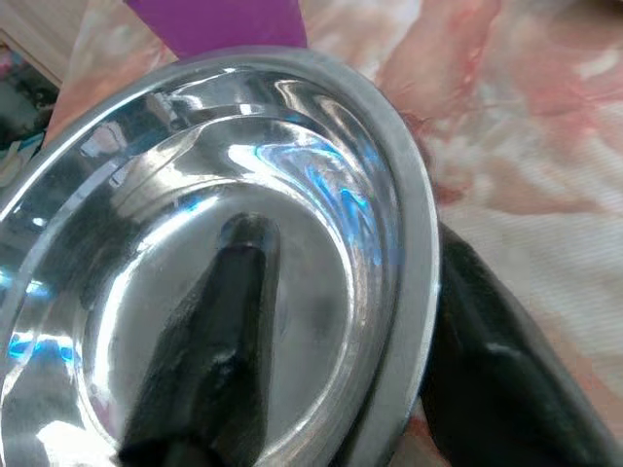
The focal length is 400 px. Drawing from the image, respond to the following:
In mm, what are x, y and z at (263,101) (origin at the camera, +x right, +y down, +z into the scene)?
(-16, -44, 134)

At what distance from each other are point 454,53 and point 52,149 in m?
0.17

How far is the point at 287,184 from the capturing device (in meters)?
0.14

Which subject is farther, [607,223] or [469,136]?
[469,136]

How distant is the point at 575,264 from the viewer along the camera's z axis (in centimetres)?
10.7

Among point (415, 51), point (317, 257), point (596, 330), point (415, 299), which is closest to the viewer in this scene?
point (415, 299)

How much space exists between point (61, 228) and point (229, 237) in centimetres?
9.7

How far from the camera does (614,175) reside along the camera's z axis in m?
0.11

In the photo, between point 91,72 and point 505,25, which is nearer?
point 505,25

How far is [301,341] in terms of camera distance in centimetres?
12.0

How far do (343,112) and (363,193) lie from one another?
0.02 m

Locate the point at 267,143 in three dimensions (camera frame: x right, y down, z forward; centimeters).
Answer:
(-1.5, -3.0, 14.1)

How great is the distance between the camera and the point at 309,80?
0.11 m

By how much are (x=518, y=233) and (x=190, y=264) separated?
11.5cm

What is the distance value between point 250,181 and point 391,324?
0.10 meters

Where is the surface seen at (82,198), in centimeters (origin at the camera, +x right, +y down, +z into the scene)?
(-8.9, -1.2, 15.3)

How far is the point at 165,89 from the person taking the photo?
14.4 centimetres

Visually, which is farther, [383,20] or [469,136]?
[383,20]

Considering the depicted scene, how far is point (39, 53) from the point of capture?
86.7 centimetres

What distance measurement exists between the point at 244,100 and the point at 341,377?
9.7cm

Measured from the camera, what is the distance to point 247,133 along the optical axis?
0.14 meters

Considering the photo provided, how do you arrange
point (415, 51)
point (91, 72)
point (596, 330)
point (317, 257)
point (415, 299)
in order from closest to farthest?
point (415, 299) < point (596, 330) < point (317, 257) < point (415, 51) < point (91, 72)

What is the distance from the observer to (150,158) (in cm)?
15.5
